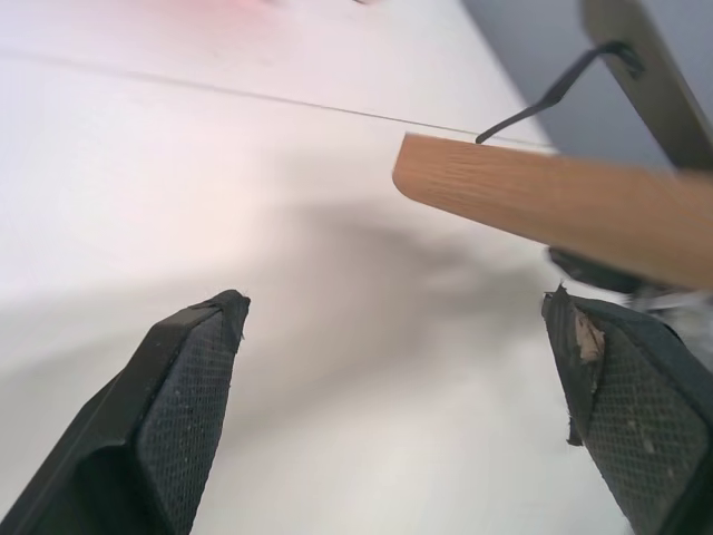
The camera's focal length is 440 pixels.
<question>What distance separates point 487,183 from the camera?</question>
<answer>16.8 cm</answer>
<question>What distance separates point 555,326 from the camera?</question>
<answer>9.6 cm</answer>
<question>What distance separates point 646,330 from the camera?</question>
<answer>7.3 cm</answer>
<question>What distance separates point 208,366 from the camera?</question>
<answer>8.1 cm</answer>
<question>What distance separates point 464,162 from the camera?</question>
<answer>17.5 cm</answer>
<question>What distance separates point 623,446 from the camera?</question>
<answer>7.2 cm</answer>
